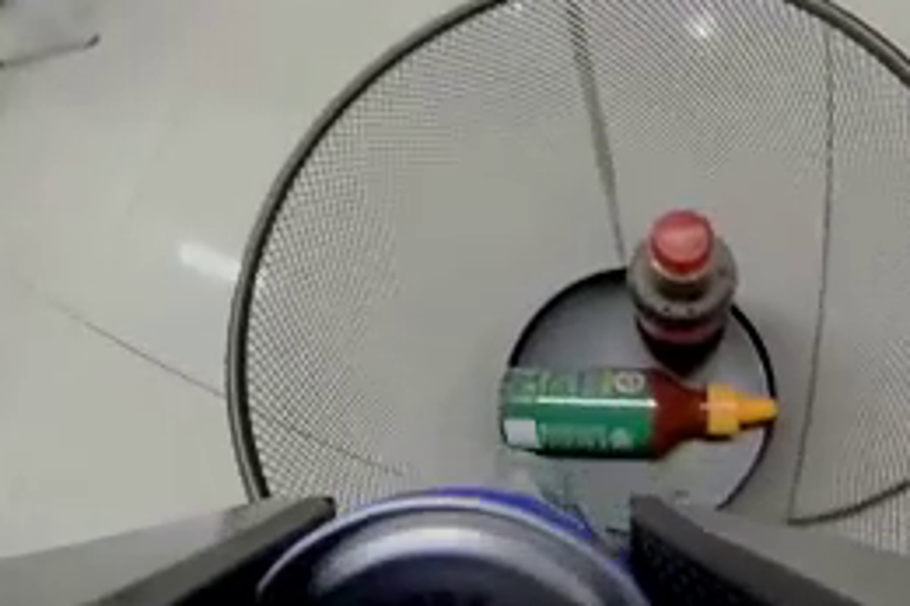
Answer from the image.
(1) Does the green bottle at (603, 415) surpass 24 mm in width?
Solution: Yes.
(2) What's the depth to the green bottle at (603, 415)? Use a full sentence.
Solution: Along the camera's viewing axis, the green bottle at (603, 415) is 323 mm out.
